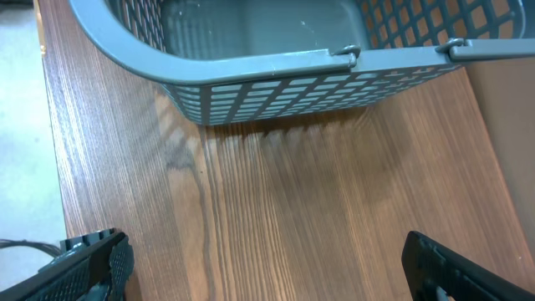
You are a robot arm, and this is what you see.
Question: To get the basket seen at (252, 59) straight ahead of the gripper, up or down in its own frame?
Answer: It's up in the gripper's frame.

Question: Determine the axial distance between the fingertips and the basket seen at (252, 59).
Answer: It's 0.11 metres.

